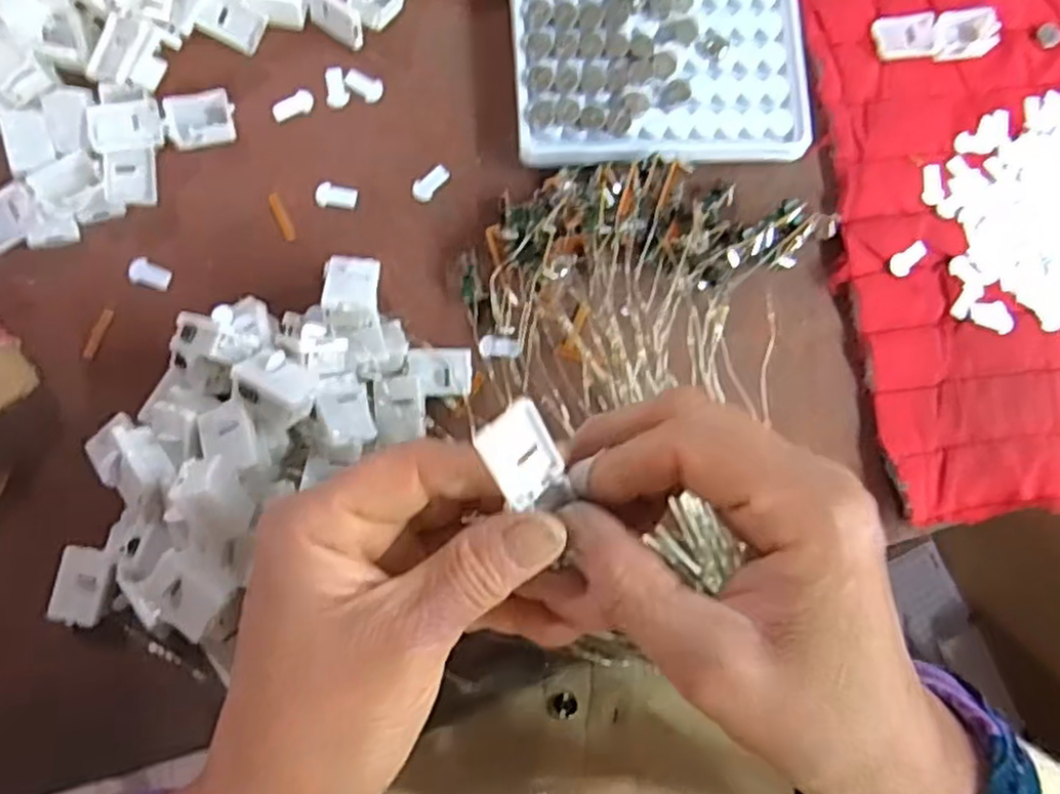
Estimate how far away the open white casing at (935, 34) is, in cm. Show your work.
Edge pixels: (871, 41), (1001, 29)
Real size ~ 6.2 cm
Size in pixels = sqrt((1001 - 871)**2 + (41 - 29)**2) = 131 px
Focal length ~ 770 px
Distance = focal length * real size / size in pixels = 770 * 6.2 / 131 = 36.4 cm
